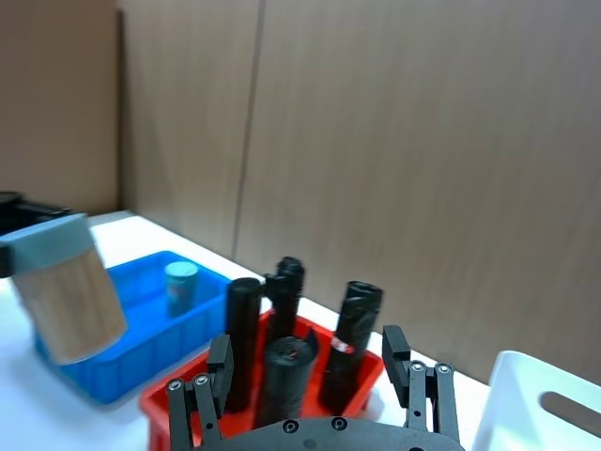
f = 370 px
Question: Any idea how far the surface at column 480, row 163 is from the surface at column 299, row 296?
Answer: Approximately 310 mm

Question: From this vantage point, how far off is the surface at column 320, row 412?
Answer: Approximately 458 mm

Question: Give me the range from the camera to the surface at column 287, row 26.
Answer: Approximately 620 mm

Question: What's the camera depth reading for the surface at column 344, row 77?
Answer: Approximately 589 mm

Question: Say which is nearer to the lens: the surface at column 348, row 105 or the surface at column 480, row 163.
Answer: The surface at column 480, row 163

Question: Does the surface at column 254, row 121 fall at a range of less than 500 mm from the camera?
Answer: No

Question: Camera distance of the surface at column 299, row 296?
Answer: Approximately 482 mm

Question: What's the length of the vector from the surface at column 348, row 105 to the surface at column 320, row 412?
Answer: Approximately 450 mm

